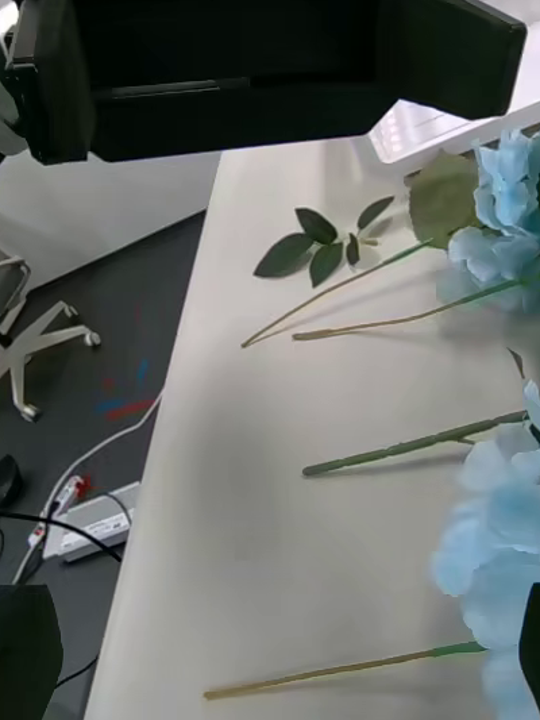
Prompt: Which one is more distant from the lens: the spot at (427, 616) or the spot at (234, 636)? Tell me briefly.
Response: Probably the spot at (234, 636).

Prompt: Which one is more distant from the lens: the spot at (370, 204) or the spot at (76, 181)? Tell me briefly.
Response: Probably the spot at (76, 181).

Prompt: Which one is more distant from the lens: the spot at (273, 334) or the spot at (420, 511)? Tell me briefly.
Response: Probably the spot at (273, 334).

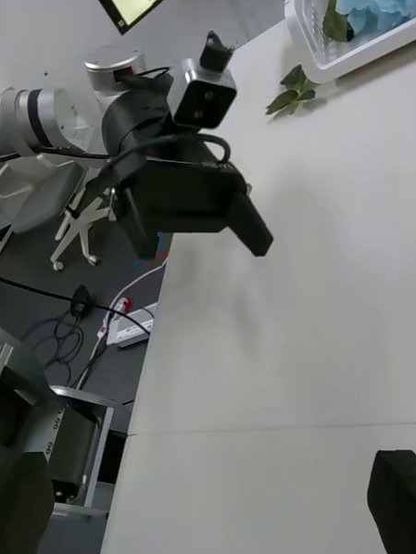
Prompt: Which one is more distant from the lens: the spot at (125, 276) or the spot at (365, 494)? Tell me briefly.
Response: Probably the spot at (125, 276).

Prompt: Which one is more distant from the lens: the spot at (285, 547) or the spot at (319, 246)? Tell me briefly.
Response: Probably the spot at (319, 246).

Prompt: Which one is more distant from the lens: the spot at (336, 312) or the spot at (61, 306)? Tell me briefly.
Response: Probably the spot at (61, 306).

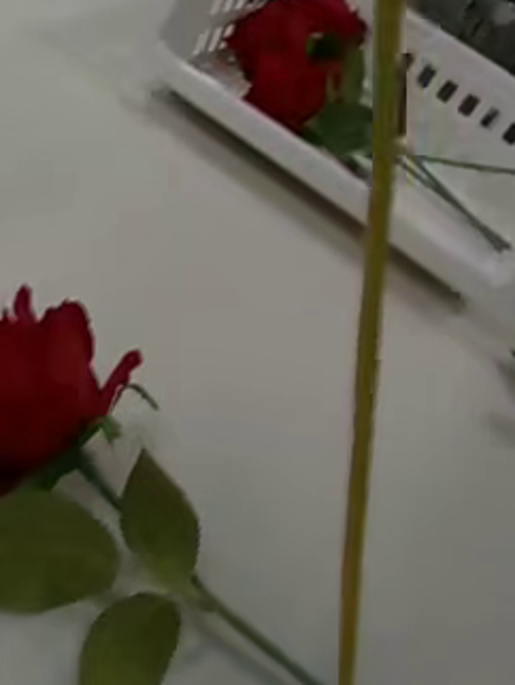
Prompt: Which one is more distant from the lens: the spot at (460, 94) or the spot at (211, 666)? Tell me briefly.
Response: Probably the spot at (460, 94).

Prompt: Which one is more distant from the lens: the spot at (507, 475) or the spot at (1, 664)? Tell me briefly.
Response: Probably the spot at (507, 475).

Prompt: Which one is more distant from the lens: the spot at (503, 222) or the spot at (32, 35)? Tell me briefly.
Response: Probably the spot at (503, 222).

